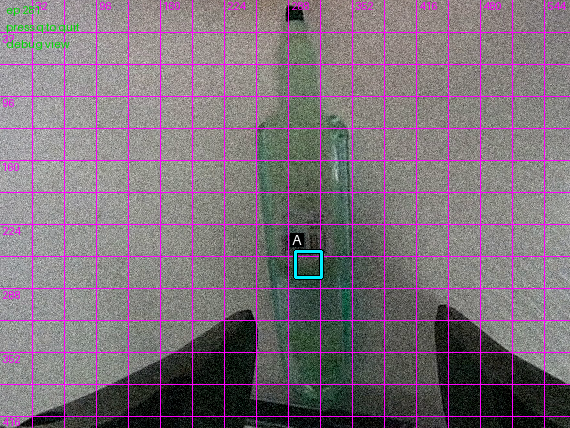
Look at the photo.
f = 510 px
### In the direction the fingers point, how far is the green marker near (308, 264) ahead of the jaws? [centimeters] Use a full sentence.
In the gripper's forward direction, the gap from the tips to the green marker near (308, 264) measures 1.1 centimetres.

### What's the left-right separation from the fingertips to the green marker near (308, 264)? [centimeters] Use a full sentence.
The left/right displacement of the green marker near (308, 264) relative to the tool tip is 1.0 centimetres to the left.

